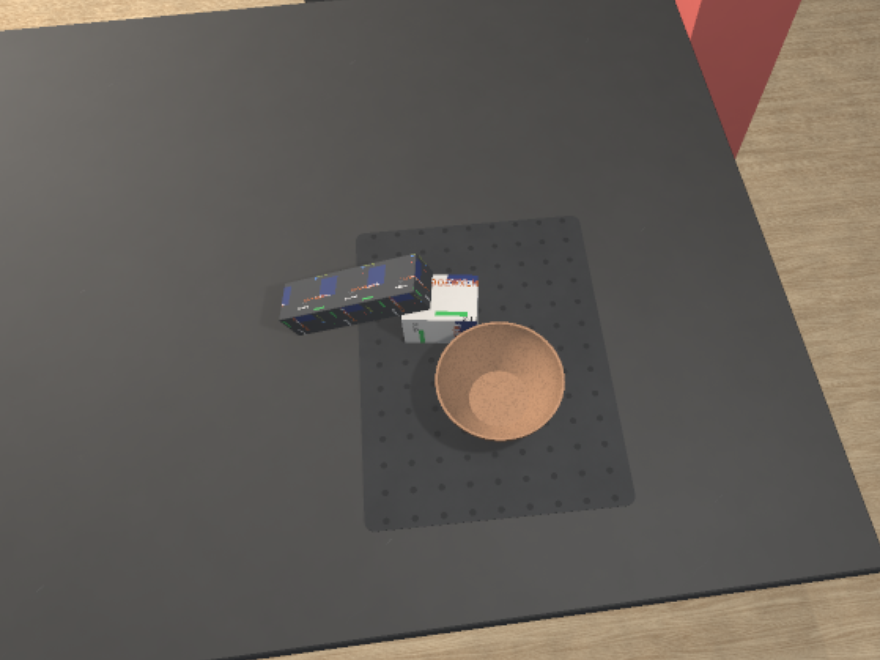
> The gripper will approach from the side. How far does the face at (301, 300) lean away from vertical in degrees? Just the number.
66
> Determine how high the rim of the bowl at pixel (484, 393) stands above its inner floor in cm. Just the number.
5.3
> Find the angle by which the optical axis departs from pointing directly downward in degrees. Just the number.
28
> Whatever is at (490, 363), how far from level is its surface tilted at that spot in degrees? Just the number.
45
